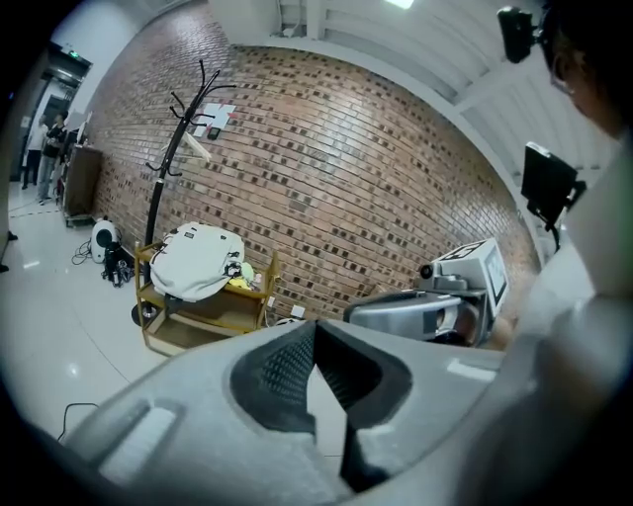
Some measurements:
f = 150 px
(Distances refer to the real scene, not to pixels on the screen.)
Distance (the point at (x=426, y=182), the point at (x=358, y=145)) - 54.9 cm
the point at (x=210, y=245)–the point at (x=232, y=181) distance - 49.6 cm
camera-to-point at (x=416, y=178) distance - 85.4 cm
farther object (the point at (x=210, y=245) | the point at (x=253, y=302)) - the point at (x=253, y=302)
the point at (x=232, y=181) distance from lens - 83.0 cm
